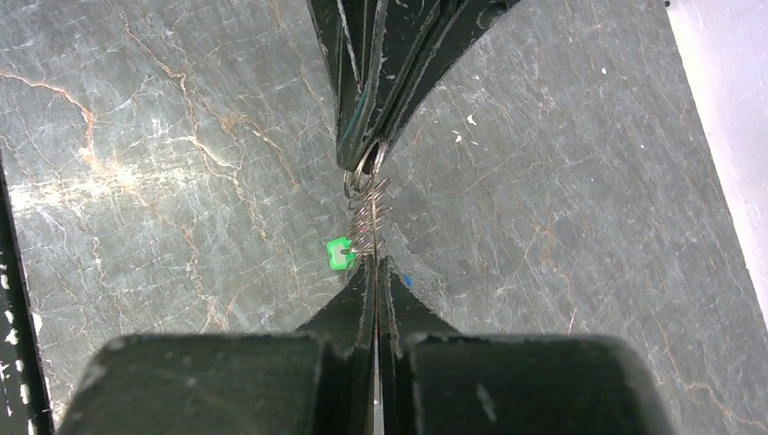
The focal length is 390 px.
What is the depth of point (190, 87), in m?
0.285
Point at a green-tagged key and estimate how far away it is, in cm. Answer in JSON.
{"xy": [340, 254], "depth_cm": 29.3}
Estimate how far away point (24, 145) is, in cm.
24.5
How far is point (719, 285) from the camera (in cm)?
46.2
